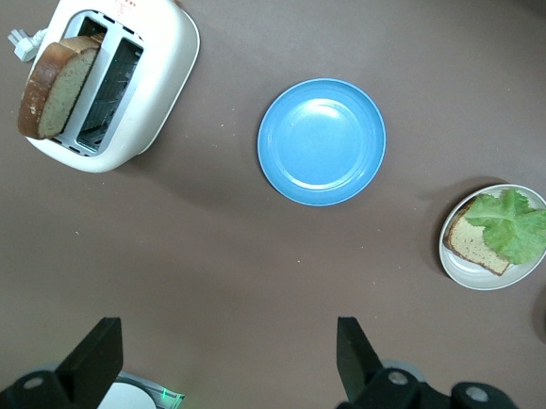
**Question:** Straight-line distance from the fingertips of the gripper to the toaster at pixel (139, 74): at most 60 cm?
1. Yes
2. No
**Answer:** 1

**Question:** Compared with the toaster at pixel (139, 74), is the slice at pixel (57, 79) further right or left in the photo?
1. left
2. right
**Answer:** 1

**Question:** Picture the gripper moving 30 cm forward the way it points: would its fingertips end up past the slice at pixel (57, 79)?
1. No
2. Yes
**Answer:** 2

